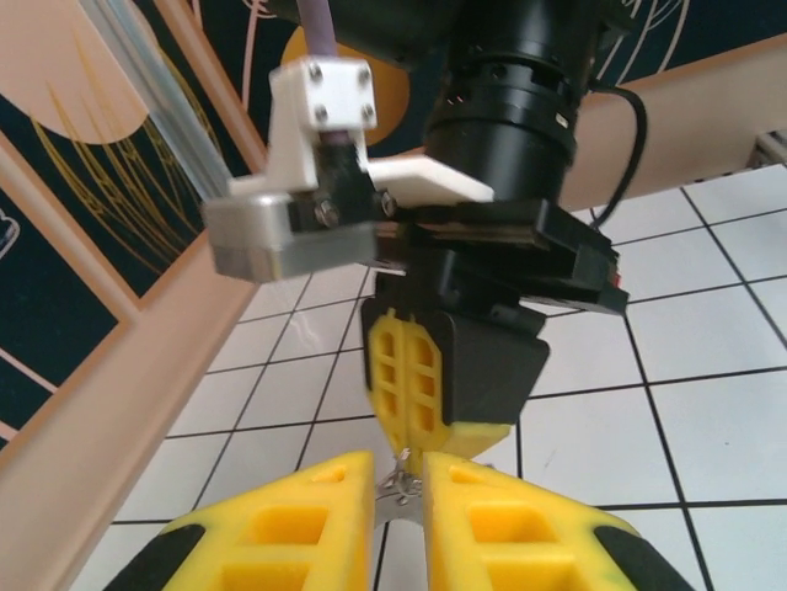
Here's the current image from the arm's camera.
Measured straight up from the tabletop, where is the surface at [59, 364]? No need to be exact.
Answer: 13 cm.
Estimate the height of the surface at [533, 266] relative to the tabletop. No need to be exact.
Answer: 23 cm.
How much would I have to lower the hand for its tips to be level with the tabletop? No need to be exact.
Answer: 25 cm.
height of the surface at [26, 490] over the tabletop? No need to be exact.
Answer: 7 cm.
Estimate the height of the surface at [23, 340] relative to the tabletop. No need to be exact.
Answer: 17 cm.
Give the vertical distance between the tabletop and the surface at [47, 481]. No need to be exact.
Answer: 6 cm.
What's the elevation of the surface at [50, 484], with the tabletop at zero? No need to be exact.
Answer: 5 cm.
